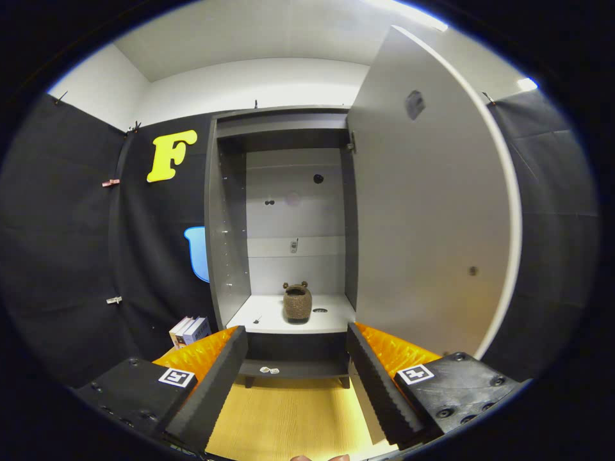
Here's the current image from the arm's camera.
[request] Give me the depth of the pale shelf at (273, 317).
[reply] 51.9 centimetres
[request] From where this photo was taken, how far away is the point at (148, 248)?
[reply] 77.8 centimetres
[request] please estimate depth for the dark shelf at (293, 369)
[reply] 47.5 centimetres
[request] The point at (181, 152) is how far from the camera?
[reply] 83.7 centimetres
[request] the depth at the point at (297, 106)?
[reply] 44.4 centimetres
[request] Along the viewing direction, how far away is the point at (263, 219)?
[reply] 73.4 centimetres
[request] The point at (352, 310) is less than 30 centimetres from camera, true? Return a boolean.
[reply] False
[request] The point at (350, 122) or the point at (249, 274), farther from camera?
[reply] The point at (249, 274)
